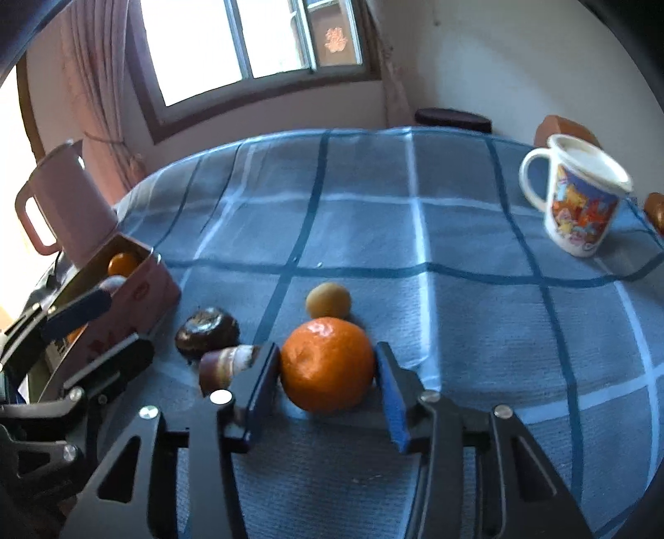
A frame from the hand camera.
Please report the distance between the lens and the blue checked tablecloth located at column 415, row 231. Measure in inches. 7.9 in.
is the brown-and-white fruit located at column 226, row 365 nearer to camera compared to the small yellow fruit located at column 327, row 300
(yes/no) Yes.
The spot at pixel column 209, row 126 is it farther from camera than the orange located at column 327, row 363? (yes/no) Yes.
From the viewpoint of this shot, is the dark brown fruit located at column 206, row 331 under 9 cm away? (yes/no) No.
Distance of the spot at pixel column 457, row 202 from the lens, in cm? 22.4 cm.
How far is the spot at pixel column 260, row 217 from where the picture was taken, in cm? 25.6 cm.
